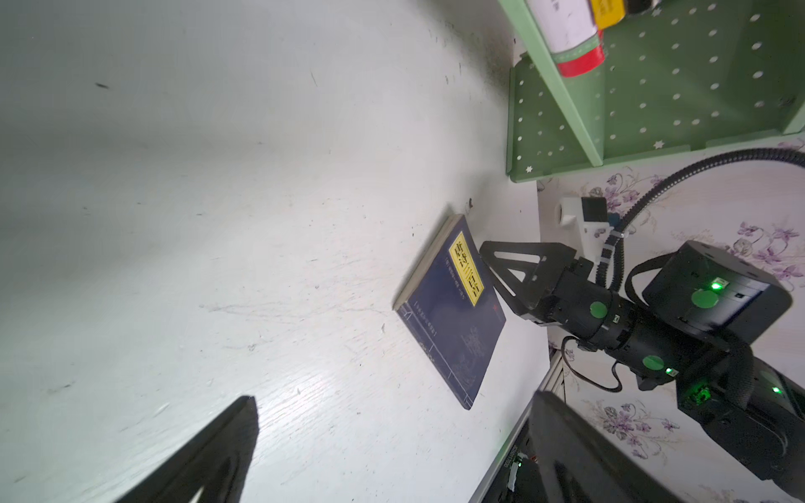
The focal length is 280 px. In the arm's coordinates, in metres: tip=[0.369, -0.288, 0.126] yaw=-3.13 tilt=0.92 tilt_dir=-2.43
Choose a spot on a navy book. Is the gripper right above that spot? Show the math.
Navy book: at (448, 306)
Spot straight below the gripper: (259, 345)
Gap right in the picture ≈ 0.192 m
Gap up in the picture ≈ 0.008 m
Picture right, in the arm's axes = (cos(yaw), sin(yaw)) = (cos(-3.13), sin(-3.13)) = (-1.000, -0.012)
Picture up, in the arm's axes = (-sin(yaw), cos(yaw)) = (0.012, -1.000)
Move = gap right · picture right + gap up · picture up = 0.192 · (-1.000, -0.012) + 0.008 · (0.012, -1.000) = (-0.192, -0.010) m
Goal = tip + move = (0.369, -0.288) + (-0.192, -0.010) = (0.177, -0.298) m
Length of the move = √((-0.192)² + (-0.010)²) = 0.192 m
Lined up (within 0.02 m)? 0.192 ≥ 0.02, so no
